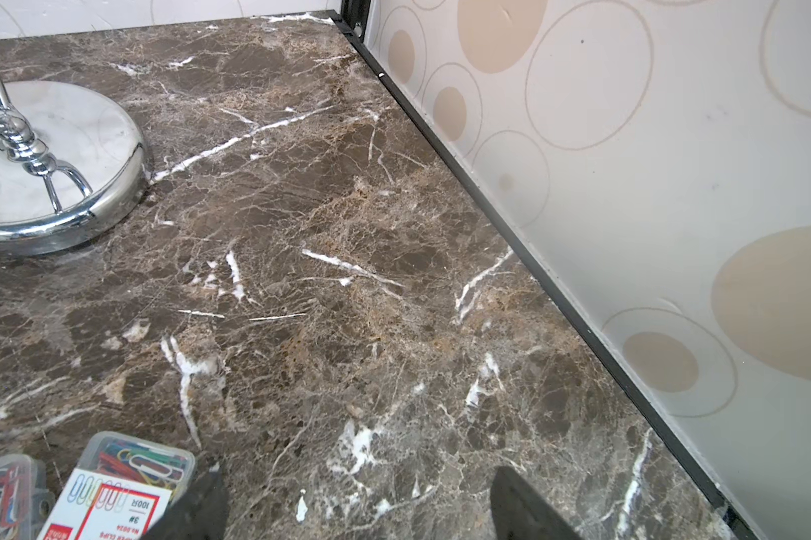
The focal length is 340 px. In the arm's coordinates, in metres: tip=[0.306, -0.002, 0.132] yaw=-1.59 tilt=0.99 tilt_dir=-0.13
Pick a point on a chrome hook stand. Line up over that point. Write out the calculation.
Chrome hook stand: at (14, 227)
Spot straight below the gripper: (329, 495)
Gap right in the image ≈ -0.210 m
Gap up in the image ≈ 0.137 m
Image right, in the arm's axes = (cos(yaw), sin(yaw)) = (cos(-1.59), sin(-1.59)) = (-0.019, -1.000)
Image up, in the arm's axes = (-sin(yaw), cos(yaw)) = (1.000, -0.019)
Move = gap right × image right + gap up × image up = -0.210 × (-0.019, -1.000) + 0.137 × (1.000, -0.019) = (0.141, 0.207) m
Goal = tip + move = (0.306, -0.002) + (0.141, 0.207) = (0.447, 0.205) m
Length of the move = √(0.141² + 0.207²) = 0.250 m
Lined up already (within 0.02 m)? 0.250 ≥ 0.02, so no
